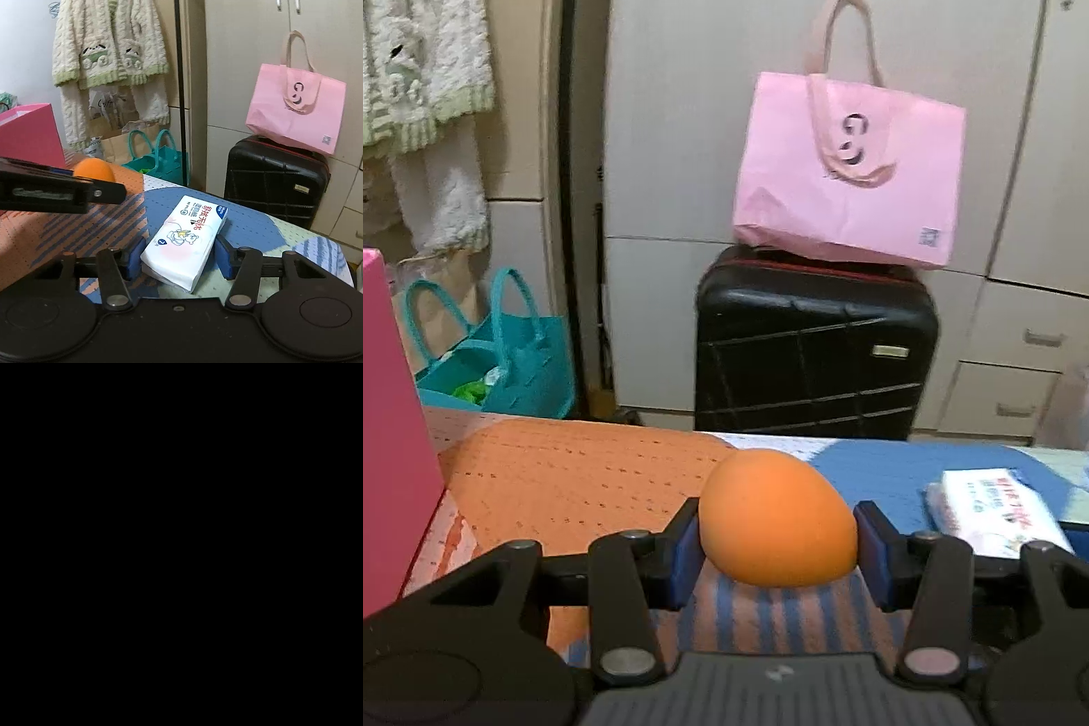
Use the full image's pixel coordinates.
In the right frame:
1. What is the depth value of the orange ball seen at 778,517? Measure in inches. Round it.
approx. 5 inches
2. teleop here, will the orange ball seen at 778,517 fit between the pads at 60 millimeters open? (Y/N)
Y
